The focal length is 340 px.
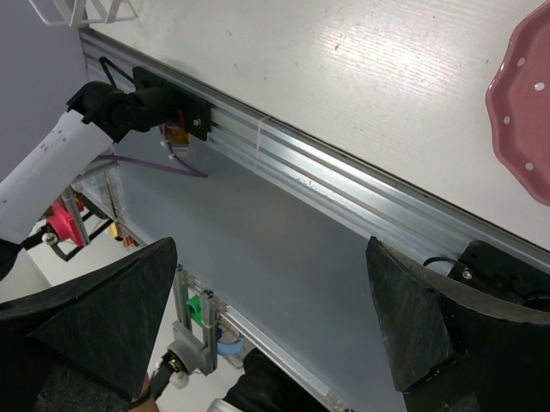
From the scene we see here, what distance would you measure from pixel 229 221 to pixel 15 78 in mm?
495

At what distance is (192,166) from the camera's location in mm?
646

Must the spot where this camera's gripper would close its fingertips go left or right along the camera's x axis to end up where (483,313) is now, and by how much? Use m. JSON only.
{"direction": "right", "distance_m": 0.047}

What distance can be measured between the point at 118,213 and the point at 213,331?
1.530 ft

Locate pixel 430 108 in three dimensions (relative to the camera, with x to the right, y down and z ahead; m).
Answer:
(0.145, -0.093, 0.327)

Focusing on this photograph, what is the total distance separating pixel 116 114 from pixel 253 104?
0.197 metres

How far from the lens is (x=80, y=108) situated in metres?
0.477

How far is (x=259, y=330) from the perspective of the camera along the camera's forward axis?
2.546 ft

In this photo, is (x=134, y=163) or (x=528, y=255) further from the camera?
(x=134, y=163)

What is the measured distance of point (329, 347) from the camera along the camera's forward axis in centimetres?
62.2

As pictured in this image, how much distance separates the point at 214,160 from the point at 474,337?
55.9 cm

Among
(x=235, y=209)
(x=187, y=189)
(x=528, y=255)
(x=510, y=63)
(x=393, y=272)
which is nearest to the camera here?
(x=393, y=272)

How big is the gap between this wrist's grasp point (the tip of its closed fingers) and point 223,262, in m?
0.615

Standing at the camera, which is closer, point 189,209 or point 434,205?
point 434,205

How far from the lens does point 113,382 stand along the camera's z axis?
95 mm

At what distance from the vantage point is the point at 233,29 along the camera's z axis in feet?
1.432

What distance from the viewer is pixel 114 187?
95.9cm

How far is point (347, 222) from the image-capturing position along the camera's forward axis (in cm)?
45.7

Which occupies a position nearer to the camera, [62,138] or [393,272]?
[393,272]

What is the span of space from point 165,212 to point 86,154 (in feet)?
1.168

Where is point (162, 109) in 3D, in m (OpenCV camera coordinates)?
(-0.192, -0.153, 0.543)

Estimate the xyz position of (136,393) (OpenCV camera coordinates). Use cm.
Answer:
(-4.8, 6.3, 11.0)

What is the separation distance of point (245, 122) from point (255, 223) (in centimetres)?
18.4

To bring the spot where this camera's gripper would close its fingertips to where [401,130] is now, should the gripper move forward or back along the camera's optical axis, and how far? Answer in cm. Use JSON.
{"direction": "forward", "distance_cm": 20.6}

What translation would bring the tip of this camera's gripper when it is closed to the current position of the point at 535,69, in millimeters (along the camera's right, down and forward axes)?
(201, -122, 108)

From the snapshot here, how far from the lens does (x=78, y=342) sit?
79 mm

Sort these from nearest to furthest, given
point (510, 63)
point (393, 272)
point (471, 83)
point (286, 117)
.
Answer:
point (393, 272)
point (510, 63)
point (471, 83)
point (286, 117)
